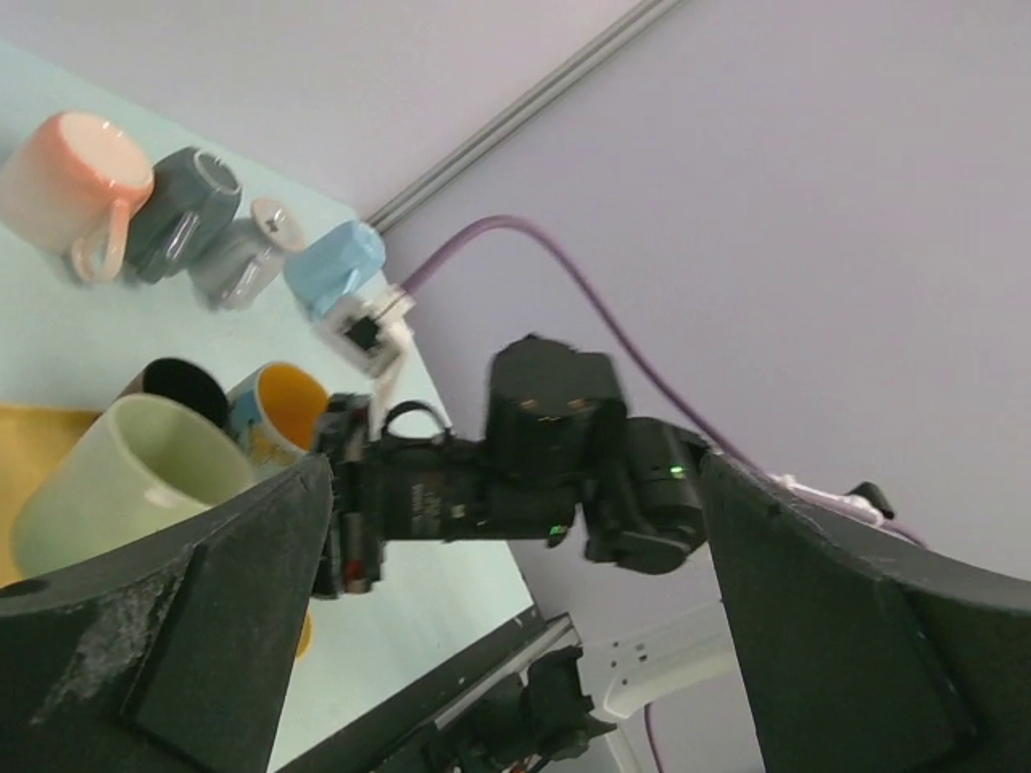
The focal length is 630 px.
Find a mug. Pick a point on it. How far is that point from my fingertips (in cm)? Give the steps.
Where the fingertips would meet: pixel (512, 466), depth ≈ 14.9 cm
Mug: pixel (76, 177), depth ≈ 47.6 cm
Forward = object depth - fingertip depth = 47.6 - 14.9 = 32.7 cm
Right of the fingertips ≈ -33.8 cm
Down from the fingertips ≈ -18.1 cm
Total distance = √(forward² + right² + down²) = √(32.7² + (-33.8)² + (-18.1)²) = 50.4 cm
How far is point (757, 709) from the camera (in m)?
0.114
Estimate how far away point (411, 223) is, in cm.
109.8
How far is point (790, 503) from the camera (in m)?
0.109
